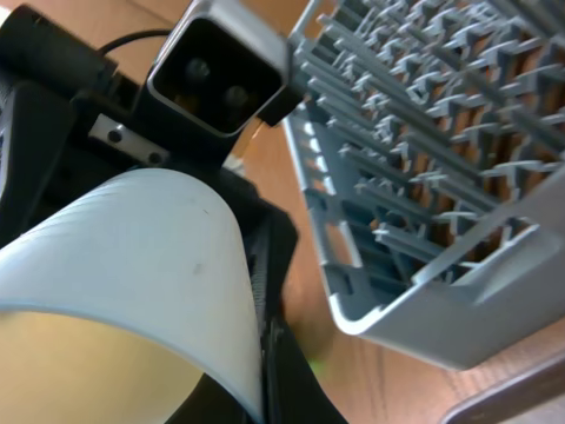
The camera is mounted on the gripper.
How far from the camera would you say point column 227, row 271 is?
I'd say 9.6 centimetres.
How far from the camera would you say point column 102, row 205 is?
I'd say 9.1 centimetres.
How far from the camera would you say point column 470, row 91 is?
I'd say 35.2 centimetres.
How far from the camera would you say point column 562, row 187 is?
I'd say 18.2 centimetres.
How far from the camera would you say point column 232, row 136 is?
I'd say 16.6 centimetres.
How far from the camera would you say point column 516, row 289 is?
I'd say 22.8 centimetres.
